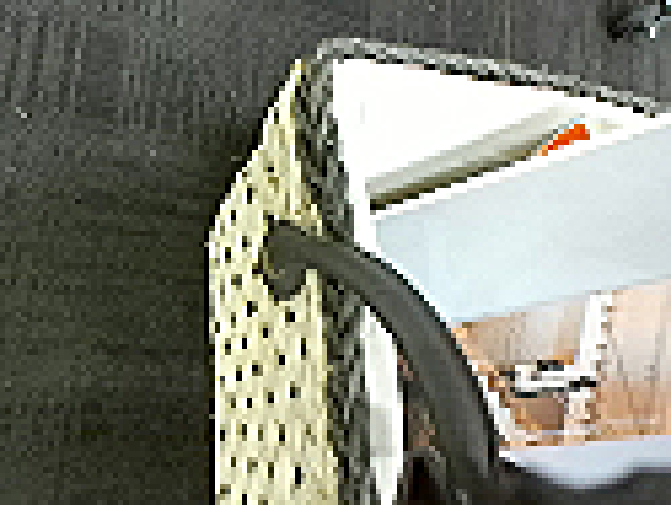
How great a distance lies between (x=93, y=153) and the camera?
0.420 meters

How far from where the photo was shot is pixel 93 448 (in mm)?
383

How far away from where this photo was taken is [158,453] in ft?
1.311

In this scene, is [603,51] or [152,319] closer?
[152,319]

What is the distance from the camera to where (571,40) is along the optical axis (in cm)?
70.2

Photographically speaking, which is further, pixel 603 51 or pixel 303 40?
pixel 603 51

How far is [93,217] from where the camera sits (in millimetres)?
411

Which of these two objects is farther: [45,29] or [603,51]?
[603,51]

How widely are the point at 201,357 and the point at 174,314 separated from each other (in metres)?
0.044

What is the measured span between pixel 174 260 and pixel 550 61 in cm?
58.0

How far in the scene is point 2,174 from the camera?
0.390 metres

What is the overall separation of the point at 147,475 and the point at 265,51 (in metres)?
0.410

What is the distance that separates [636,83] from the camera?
29.67 inches

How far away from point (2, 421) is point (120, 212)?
0.595 feet

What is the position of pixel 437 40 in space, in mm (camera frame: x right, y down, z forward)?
(127, -262, 595)

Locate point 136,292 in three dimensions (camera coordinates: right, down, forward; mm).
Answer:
(-168, 34, 415)

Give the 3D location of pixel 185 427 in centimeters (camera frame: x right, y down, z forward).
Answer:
(-12.7, 14.9, 41.1)

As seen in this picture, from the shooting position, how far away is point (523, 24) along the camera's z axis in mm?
664

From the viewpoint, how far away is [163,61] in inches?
17.98

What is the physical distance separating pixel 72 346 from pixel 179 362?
83 millimetres

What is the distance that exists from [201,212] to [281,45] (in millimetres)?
200
